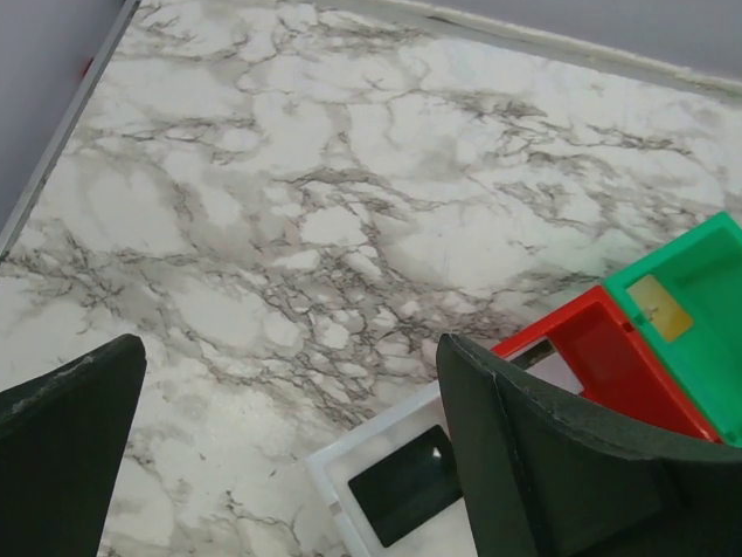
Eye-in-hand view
the gold credit card at [671, 320] left/right of gripper: Right.
jaw tips to the gold credit card at [671, 320] forward along the approach axis: 16.5 centimeters.
